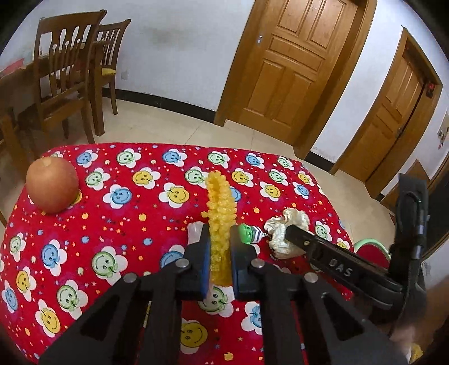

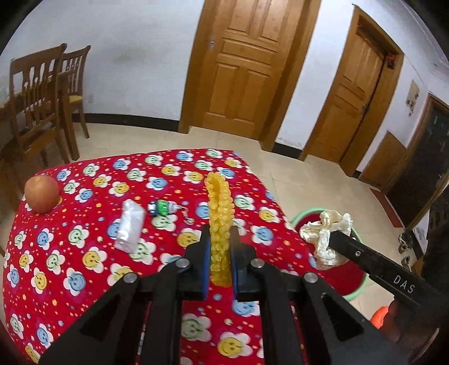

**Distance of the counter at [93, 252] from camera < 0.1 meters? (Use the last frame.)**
Nope.

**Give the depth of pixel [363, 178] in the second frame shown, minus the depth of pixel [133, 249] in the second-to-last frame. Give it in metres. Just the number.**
1.78

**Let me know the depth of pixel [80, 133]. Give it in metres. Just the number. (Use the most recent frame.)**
1.32

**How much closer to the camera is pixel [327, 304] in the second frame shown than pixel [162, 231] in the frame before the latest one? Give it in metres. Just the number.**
0.12

